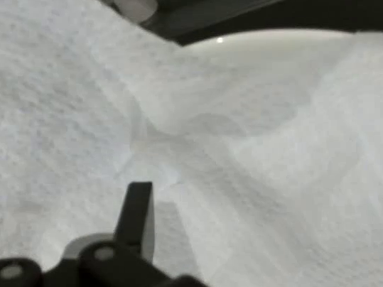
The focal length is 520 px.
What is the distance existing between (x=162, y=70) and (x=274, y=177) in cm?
5.5

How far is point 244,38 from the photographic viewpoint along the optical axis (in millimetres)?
143

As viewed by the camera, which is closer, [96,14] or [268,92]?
[96,14]

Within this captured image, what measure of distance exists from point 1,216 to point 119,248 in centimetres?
6.5

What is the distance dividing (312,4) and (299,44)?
1.8 cm

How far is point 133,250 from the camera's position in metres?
0.123

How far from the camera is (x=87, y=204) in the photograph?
6.68 inches

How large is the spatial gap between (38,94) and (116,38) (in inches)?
1.07

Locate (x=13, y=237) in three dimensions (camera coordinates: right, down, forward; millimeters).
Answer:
(-58, 30, 170)

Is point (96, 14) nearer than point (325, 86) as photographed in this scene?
Yes

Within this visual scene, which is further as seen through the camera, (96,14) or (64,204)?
(64,204)

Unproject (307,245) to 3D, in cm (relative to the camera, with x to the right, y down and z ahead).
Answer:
(4.1, 3.6, 18.4)

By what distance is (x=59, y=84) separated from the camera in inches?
5.58

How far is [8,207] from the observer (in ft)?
0.539

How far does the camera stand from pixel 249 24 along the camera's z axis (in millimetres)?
158

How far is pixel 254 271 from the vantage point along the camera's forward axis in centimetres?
18.4

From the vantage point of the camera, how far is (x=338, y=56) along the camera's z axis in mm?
147
